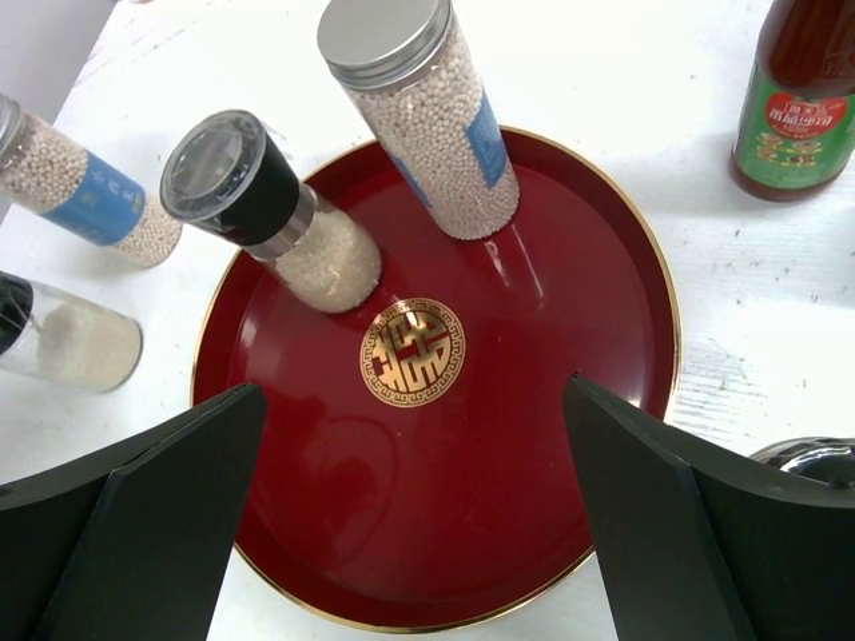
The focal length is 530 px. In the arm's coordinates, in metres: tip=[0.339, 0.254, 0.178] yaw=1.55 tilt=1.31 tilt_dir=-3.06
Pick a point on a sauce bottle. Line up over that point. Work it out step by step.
Sauce bottle: pixel (794, 147)
Going straight down, the gripper lands at: (526, 468)
Error right in the image ≈ 0.145 m
Error up in the image ≈ 0.126 m
Image right, in the arm's axes = (cos(yaw), sin(yaw)) = (cos(1.55), sin(1.55)) = (0.021, 1.000)
Image up, in the arm's axes = (-sin(yaw), cos(yaw)) = (-1.000, 0.021)
Move = error right × image right + error up × image up = 0.145 × (0.021, 1.000) + 0.126 × (-1.000, 0.021) = (-0.123, 0.148) m
Goal = tip + move = (0.339, 0.254) + (-0.123, 0.148) = (0.216, 0.402) m
Distance to move = √((-0.123)² + 0.148²) = 0.192 m
Lined up before the move (within 0.02 m)? 0.192 ≥ 0.02, so no
